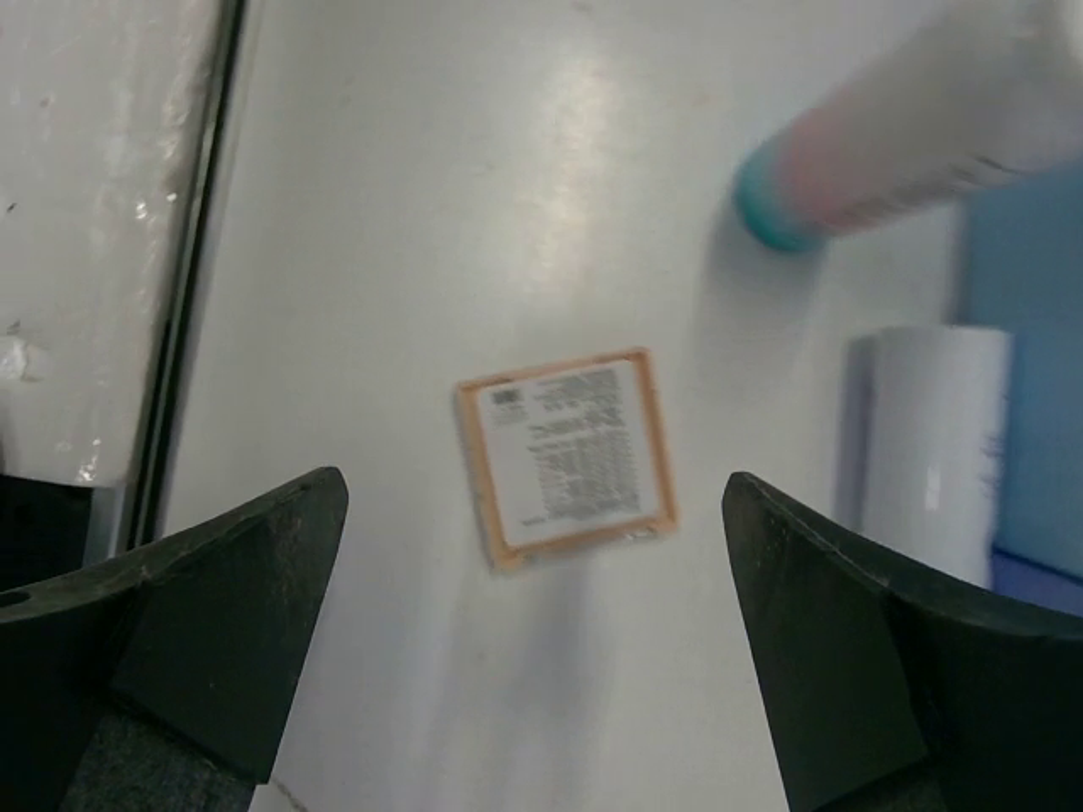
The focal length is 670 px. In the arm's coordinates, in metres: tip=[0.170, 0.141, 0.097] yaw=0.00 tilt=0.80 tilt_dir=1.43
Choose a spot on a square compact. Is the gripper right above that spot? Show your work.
Square compact: at (567, 459)
Where the gripper would land: (504, 433)
Offset right in the image ~ 0.023 m
Offset up in the image ~ -0.010 m
Image right, in the arm's axes = (cos(yaw), sin(yaw)) = (cos(0.00), sin(0.00)) = (1.000, 0.000)
Image up, in the arm's axes = (-sin(yaw), cos(yaw)) = (0.000, 1.000)
Move = offset right * image right + offset up * image up = 0.023 * (1.000, 0.000) + (-0.010) * (0.000, 1.000) = (0.023, -0.010) m
New position = tip + move = (0.170, 0.141) + (0.023, -0.010) = (0.193, 0.131) m
Length of the move = sqrt(0.023**2 + (-0.010)**2) = 0.025 m
Lined up (within 0.02 m)? 0.025 >= 0.02, so no
